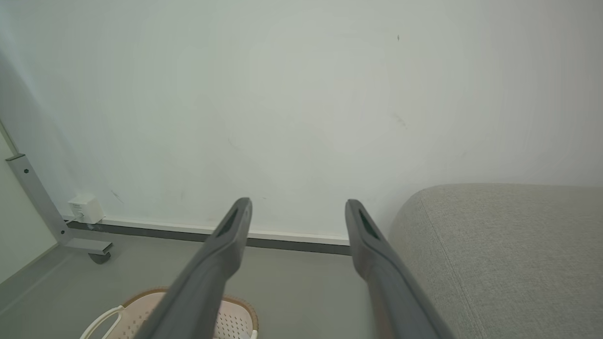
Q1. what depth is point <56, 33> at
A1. Looks like 61.2 cm.

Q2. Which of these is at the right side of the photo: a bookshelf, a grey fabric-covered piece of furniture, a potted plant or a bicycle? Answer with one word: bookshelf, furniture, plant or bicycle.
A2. Furniture

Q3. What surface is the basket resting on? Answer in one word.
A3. Floor

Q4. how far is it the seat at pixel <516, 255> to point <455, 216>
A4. Just about 10.1 cm.

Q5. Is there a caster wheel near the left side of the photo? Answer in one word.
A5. Yes

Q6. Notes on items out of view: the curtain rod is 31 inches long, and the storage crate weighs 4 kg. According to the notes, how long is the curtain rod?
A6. 31 inches

